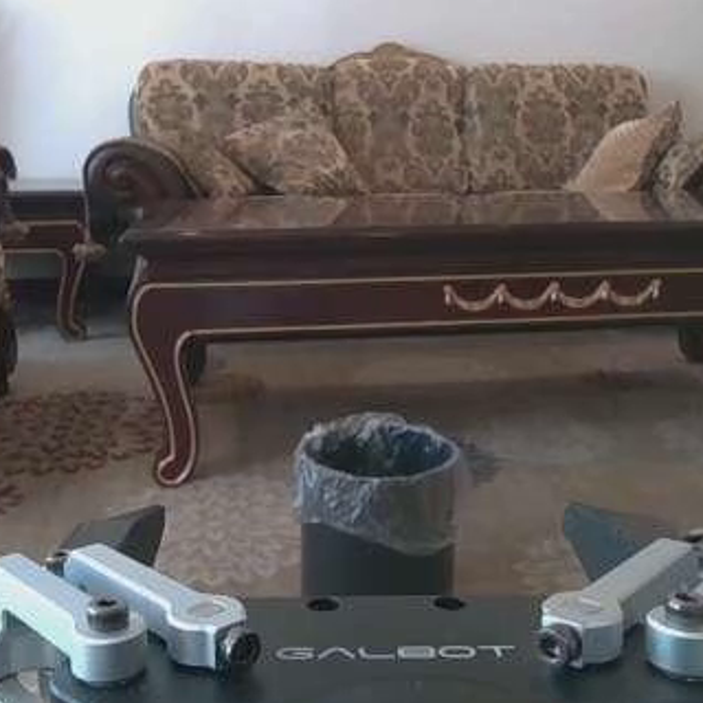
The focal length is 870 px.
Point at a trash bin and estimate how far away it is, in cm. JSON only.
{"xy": [365, 526], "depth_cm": 107.7}
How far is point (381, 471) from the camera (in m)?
1.293
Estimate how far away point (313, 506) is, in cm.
108.1
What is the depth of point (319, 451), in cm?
124.8
